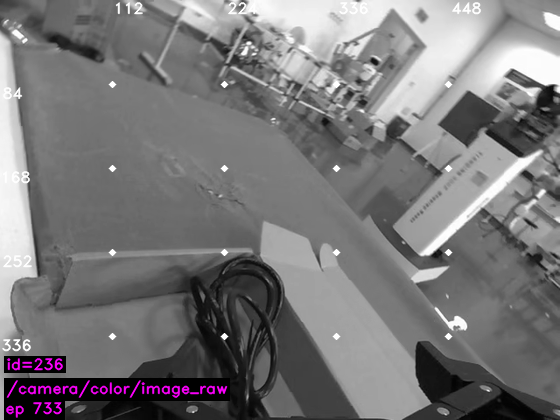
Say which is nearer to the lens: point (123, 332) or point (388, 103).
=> Point (123, 332)
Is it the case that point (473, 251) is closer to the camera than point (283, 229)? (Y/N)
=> N
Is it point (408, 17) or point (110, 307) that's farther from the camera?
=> Point (408, 17)
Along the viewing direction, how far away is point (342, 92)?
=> 16.7 ft
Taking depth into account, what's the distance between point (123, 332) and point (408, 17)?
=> 21.3 ft
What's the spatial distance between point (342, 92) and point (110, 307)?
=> 17.3 ft
